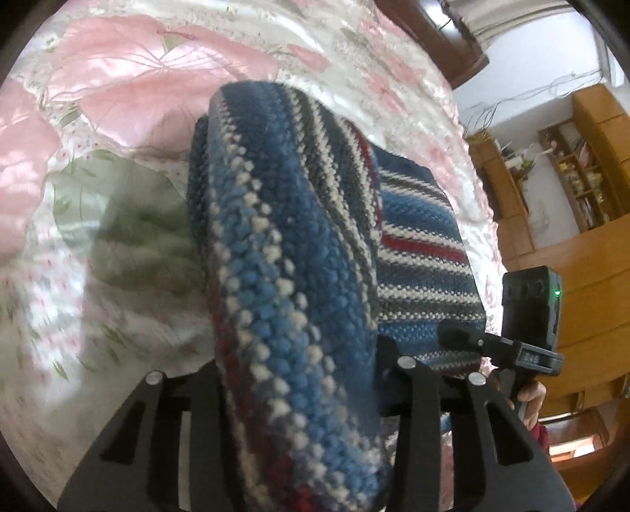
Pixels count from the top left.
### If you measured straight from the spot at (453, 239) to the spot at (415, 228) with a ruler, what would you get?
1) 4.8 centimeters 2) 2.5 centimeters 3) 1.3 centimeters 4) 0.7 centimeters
1

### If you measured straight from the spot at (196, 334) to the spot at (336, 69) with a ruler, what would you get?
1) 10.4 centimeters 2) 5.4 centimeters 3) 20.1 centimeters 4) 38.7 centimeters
4

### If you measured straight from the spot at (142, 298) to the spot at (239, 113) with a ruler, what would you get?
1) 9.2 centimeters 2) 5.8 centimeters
1

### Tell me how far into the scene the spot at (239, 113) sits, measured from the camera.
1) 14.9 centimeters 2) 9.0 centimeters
2

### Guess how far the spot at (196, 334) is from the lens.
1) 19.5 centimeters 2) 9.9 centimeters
2

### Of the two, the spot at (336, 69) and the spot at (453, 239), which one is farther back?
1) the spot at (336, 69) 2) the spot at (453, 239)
1

